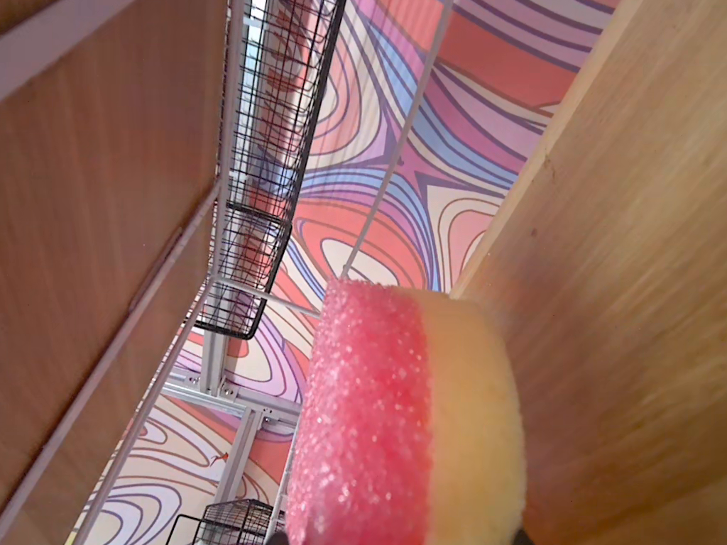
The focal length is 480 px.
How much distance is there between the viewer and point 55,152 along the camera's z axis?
0.131 m

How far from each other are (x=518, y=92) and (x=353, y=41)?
0.152m

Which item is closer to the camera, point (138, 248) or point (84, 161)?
point (84, 161)

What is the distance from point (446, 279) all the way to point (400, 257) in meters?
0.064

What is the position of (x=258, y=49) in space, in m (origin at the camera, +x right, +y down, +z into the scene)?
(-0.085, -0.170, 0.401)

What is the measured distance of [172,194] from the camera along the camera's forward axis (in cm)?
22.5

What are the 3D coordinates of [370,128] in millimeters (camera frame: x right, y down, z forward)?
(8, -133, 477)

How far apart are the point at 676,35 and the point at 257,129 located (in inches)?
14.73

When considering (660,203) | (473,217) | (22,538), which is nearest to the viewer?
(660,203)

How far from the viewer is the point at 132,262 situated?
0.206 m

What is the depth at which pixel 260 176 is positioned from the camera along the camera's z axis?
0.493 meters

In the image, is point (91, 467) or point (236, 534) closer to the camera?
point (91, 467)

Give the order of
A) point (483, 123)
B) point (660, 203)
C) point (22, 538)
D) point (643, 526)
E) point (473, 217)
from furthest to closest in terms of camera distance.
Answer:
point (473, 217) > point (483, 123) > point (22, 538) > point (660, 203) > point (643, 526)

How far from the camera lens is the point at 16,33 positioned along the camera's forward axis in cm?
10.3

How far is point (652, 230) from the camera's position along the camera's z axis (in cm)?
12.7

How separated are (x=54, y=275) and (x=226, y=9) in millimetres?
131

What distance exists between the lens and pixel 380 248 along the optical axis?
1.918 feet

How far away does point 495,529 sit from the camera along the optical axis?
7.9 cm

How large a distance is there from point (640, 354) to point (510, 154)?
379 mm

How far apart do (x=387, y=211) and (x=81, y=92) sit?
0.425 m

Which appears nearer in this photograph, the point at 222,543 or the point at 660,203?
the point at 660,203

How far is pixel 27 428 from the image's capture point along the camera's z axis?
164mm

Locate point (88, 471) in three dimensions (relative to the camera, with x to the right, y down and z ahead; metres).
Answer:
(-0.130, 0.089, 0.234)
